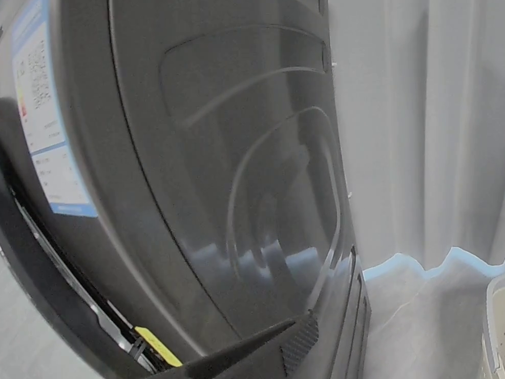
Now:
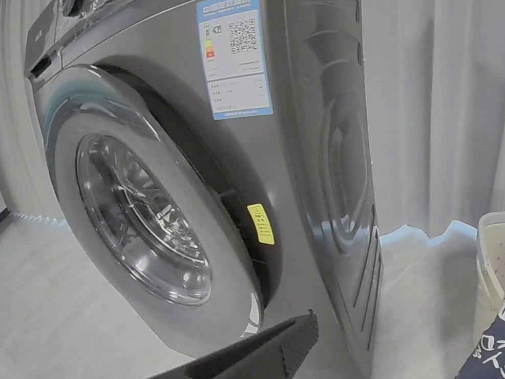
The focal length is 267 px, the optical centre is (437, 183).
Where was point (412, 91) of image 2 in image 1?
[402, 100]
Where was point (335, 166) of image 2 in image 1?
[271, 239]
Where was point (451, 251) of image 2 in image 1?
[451, 286]
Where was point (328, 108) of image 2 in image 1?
[245, 156]
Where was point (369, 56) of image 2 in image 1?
[347, 58]
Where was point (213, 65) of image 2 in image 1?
[28, 128]
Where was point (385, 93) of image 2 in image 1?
[369, 103]
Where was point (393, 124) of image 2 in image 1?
[379, 141]
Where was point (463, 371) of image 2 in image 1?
out of view
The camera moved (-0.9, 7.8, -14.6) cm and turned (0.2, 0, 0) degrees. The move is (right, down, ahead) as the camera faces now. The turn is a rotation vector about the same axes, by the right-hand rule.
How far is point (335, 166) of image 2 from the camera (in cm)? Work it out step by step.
Same point in image 1: (271, 239)
Lens distortion: too large to triangulate
Estimated depth ≈ 36.8 cm
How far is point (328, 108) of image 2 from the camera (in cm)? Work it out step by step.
Same point in image 1: (245, 156)
Lens distortion: too large to triangulate
Estimated depth ≈ 33.3 cm
